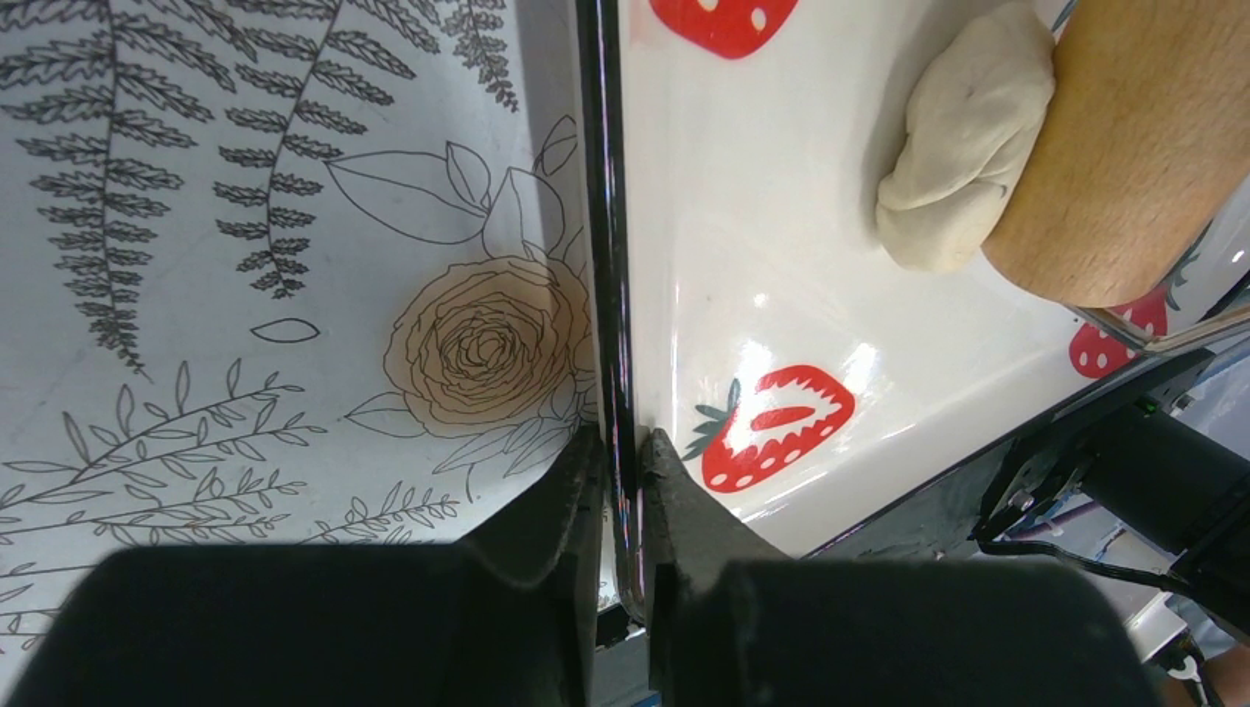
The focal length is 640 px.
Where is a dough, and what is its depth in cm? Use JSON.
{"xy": [982, 92], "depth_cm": 12.2}
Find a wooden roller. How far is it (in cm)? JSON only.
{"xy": [1138, 162], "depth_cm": 11.6}
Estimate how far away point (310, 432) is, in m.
0.112
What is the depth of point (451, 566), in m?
0.038
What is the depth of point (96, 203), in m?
0.078
